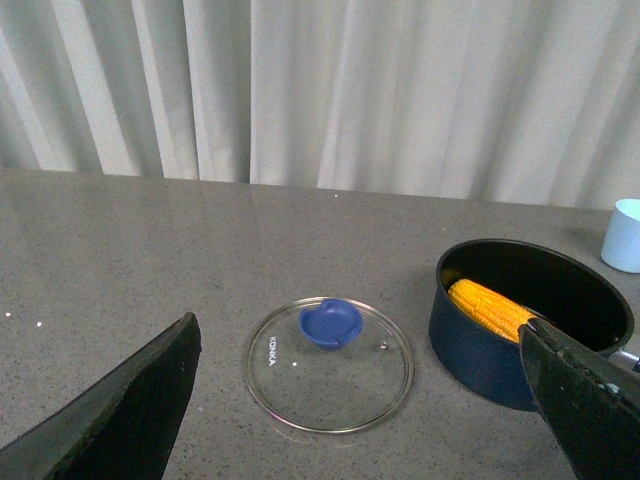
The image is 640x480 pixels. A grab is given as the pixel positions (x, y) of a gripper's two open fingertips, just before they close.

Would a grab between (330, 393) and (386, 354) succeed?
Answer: No

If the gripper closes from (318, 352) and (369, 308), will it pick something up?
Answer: No

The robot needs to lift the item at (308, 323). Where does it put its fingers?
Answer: [[287, 340], [371, 343]]

